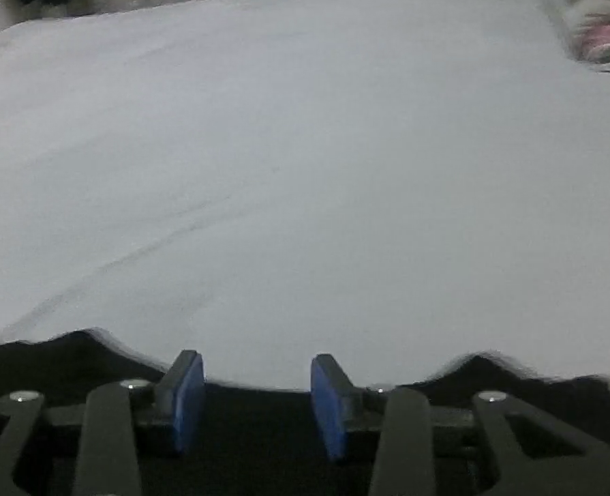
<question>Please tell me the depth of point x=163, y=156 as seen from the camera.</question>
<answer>45.0 cm</answer>
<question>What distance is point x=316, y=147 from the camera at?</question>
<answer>42.5 cm</answer>
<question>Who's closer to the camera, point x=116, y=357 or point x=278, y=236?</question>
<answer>point x=116, y=357</answer>
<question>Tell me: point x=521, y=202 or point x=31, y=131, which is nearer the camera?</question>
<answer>point x=521, y=202</answer>
